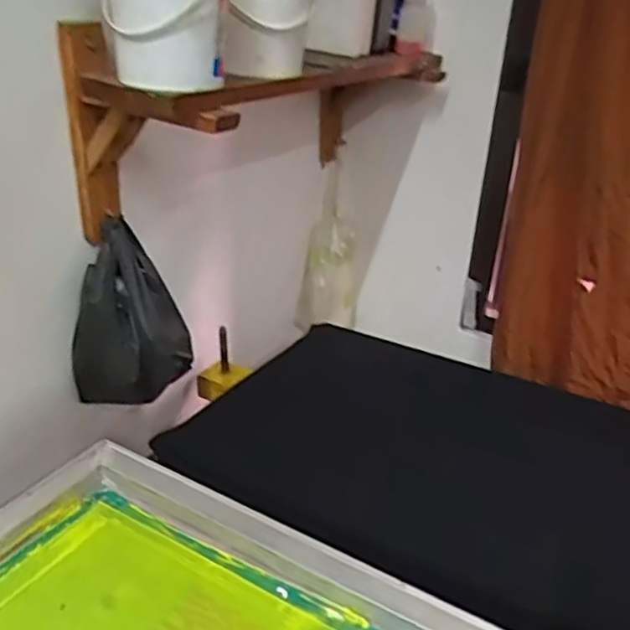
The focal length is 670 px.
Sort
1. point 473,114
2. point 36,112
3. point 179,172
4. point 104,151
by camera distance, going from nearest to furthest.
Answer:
point 104,151 → point 36,112 → point 179,172 → point 473,114

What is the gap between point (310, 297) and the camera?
1.321 meters

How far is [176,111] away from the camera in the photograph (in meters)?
0.638

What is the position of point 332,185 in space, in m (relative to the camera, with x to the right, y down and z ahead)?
(0.032, -0.243, 1.261)

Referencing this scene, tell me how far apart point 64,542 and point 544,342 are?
81.5 centimetres

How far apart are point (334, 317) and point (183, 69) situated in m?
0.780

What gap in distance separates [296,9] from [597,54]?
39.5cm

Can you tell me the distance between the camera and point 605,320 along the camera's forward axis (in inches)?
40.51

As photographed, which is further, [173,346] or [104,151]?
[173,346]

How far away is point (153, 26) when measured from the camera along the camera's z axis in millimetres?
629

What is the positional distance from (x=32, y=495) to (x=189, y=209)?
0.514m

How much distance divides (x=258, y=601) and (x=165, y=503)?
0.499 ft

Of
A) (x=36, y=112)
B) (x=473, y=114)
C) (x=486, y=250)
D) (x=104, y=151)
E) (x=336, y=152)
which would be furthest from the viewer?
(x=486, y=250)

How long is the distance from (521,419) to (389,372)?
0.205 meters

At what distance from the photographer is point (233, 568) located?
0.653 meters

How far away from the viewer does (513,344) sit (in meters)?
1.187

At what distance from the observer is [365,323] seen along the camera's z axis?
1.361 m

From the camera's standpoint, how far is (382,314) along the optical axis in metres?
1.340

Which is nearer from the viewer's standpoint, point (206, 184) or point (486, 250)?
point (206, 184)

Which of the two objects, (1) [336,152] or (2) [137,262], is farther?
(1) [336,152]

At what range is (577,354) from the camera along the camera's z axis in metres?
1.087

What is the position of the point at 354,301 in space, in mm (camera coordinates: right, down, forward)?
(81, -28, 1363)

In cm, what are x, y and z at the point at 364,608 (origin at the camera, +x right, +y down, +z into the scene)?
(4.4, 26.6, 60.7)
